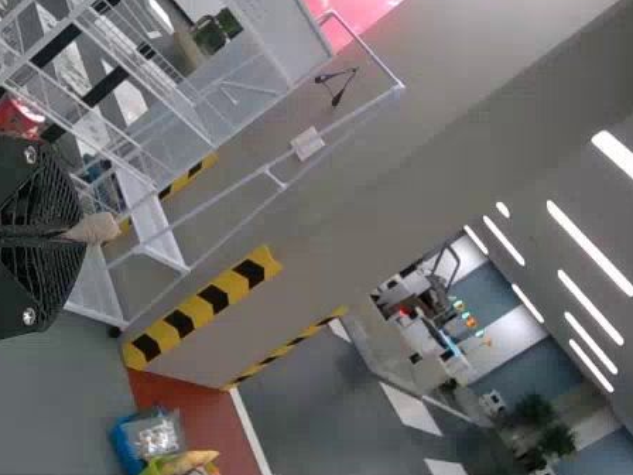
[request] For this image, determine the depth of the surface at (338,431). Give it in m.
[reply] 4.22
[request] How long would a straight line from the surface at (310,147) to the surface at (392,450) be? Give it in m.
[reply] 3.73
[request] Tell me how far into the scene the surface at (486,417) sits, measured from the camera. Give it in m.
[reply] 11.54
[request] Does the gap between the lens and the surface at (221,337) exceed 2 m? Return a boolean.
[reply] true
[request] 5 m: is the surface at (310,147) farther than that from the camera? Return a boolean.
[reply] false
[request] I'd like to know how much farther the surface at (392,450) is than the surface at (314,270) from where the camera is. Give it in m.
[reply] 2.74
[request] Estimate the distance between the camera and the surface at (629,369). Give it in m.
[reply] 8.21
[request] Let me check the distance from the surface at (486,417) to the surface at (314,270). Give it in m.
[reply] 10.36
